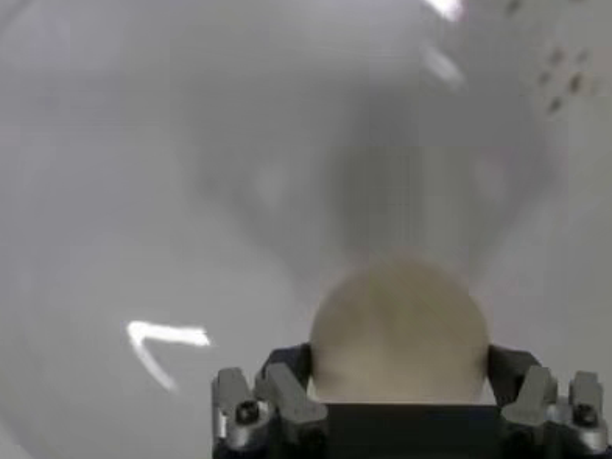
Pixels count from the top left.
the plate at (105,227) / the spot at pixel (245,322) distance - 3 inches
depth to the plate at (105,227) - 11 inches
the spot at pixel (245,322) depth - 11 inches
